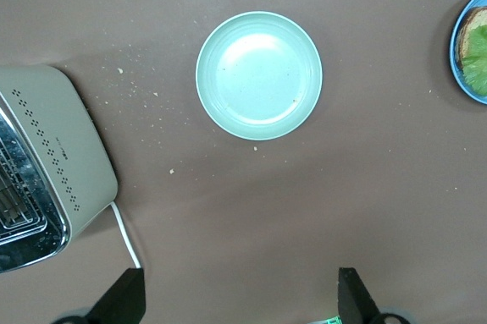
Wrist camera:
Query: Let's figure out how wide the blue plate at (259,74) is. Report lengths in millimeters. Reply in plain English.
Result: I'd estimate 195 mm.
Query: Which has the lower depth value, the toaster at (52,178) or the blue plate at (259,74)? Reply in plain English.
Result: The toaster is the nearer one.
